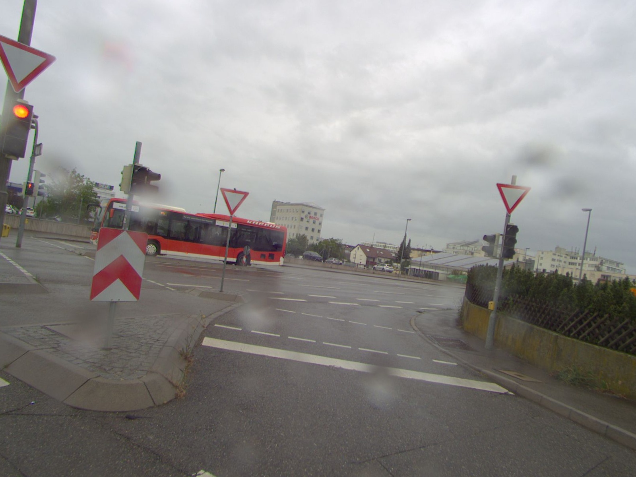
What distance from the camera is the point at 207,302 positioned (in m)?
10.6

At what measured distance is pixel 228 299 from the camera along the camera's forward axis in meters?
10.9

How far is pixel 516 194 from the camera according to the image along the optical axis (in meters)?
9.69

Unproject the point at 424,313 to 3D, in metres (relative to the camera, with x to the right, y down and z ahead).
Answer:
(4.77, 3.21, 17.33)

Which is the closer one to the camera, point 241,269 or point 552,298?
point 552,298

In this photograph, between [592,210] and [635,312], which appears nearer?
[635,312]

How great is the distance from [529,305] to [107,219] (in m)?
20.6

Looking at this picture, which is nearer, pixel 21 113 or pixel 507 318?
pixel 21 113

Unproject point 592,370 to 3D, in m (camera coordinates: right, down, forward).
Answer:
(4.92, 2.27, 6.81)

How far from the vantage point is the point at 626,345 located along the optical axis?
649 cm

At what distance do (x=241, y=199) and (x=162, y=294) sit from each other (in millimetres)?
3300

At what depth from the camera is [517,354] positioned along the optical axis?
914cm

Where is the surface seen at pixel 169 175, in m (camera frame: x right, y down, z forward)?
(-1.65, -0.67, 4.43)

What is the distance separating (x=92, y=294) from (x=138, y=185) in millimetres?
2576

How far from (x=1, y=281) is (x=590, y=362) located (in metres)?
11.2

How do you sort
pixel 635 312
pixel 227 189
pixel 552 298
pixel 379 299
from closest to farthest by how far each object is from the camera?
pixel 635 312
pixel 552 298
pixel 227 189
pixel 379 299

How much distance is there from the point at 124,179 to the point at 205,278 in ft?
17.0

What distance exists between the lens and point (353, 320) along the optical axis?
11324mm

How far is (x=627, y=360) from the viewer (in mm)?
6378

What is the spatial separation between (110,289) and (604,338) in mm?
10792

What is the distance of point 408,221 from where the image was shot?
54.2 m

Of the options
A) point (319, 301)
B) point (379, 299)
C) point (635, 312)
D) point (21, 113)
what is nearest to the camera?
point (21, 113)

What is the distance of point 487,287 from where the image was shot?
11929 mm
